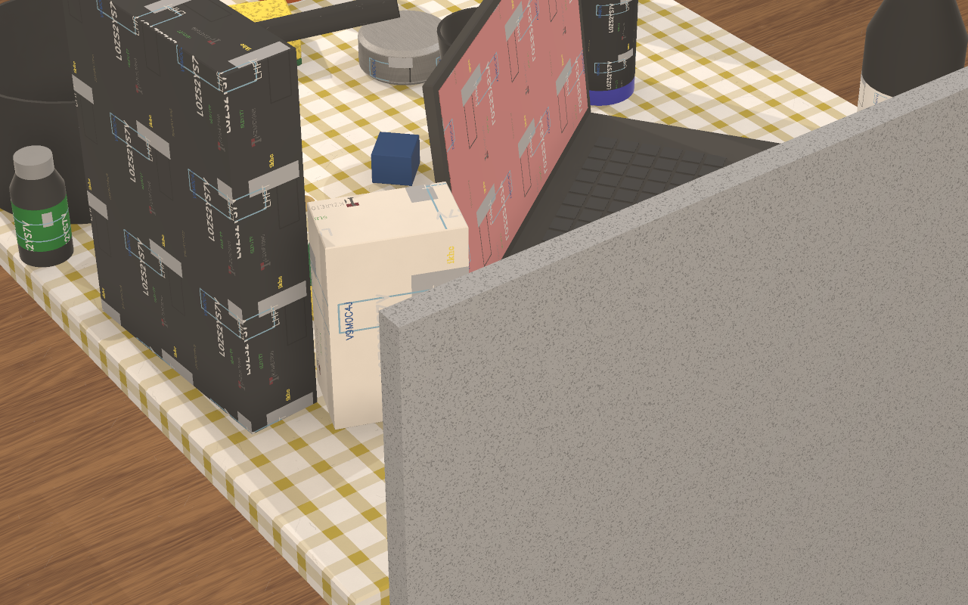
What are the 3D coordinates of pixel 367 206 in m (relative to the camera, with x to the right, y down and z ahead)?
(-0.081, -0.066, 1.496)

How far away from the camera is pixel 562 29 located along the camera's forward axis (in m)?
1.78

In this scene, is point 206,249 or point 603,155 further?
point 603,155

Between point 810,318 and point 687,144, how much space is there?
0.45 metres

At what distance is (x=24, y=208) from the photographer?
1.68 m

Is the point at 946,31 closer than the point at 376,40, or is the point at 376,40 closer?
the point at 946,31

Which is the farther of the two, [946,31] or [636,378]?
[946,31]

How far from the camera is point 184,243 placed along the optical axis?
4.943ft

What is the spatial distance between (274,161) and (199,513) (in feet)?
3.93

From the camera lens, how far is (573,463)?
134.2 centimetres

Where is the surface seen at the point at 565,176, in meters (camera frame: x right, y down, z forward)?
(0.068, -0.105, 1.799)

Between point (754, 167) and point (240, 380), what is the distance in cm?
41.3

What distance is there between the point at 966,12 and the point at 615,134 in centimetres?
189.2

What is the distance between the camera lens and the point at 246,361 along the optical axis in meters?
1.50

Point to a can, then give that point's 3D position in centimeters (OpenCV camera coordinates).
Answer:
(400, 48), at (-7.4, -22.6, 193.1)

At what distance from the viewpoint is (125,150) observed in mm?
1523

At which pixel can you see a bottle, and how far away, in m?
(40,209), 1.683 m

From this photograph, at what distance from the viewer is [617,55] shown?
1892 millimetres

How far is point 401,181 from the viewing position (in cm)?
180.8
